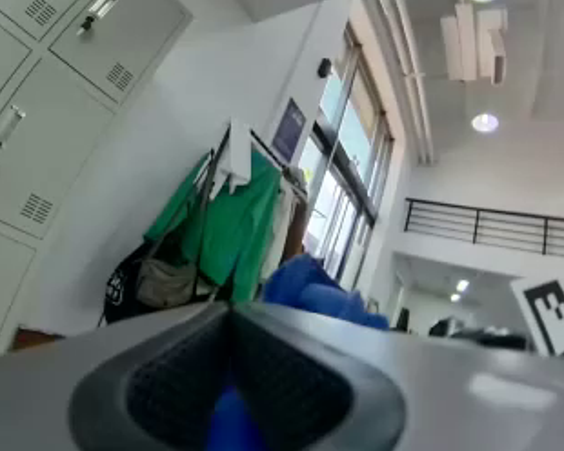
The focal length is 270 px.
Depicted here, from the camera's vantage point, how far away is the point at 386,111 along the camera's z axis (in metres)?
5.064

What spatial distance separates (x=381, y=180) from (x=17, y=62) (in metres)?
5.805

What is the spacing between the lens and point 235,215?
1.329 m

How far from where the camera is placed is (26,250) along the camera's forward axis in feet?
1.780

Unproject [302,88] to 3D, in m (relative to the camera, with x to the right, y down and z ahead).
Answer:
(0.216, -1.161, 2.183)

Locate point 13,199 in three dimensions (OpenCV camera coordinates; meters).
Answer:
(-0.666, -0.034, 0.488)

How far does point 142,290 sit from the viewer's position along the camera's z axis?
3.058ft

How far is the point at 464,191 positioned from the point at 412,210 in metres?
1.191

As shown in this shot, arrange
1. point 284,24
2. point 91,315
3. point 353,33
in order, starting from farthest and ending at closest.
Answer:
1. point 353,33
2. point 284,24
3. point 91,315

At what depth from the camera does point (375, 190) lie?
17.585 ft

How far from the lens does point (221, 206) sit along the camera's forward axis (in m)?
1.329

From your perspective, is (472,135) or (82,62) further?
(472,135)

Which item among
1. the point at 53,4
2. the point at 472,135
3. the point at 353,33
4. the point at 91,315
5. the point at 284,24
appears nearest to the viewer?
the point at 53,4

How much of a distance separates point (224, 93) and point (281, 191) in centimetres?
72.0

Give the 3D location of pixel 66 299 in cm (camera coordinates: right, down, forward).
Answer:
(-94.7, 38.6, 101.8)

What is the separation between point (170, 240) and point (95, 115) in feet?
2.149

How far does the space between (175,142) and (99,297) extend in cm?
89.0

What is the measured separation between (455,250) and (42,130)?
649.8cm

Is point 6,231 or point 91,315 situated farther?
point 91,315

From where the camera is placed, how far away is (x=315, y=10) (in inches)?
86.02

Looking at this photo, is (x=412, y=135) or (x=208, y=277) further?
(x=412, y=135)

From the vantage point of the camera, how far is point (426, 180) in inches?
239.48

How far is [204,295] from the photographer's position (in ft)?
4.008
